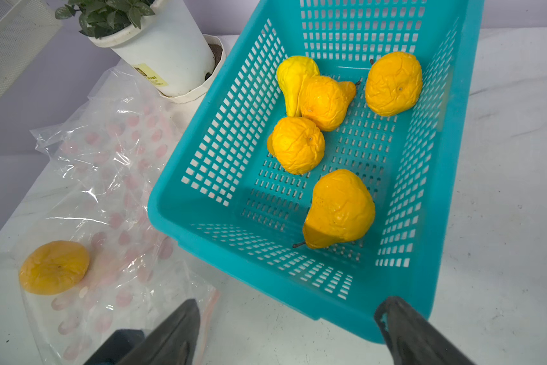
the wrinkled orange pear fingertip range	16.3 in
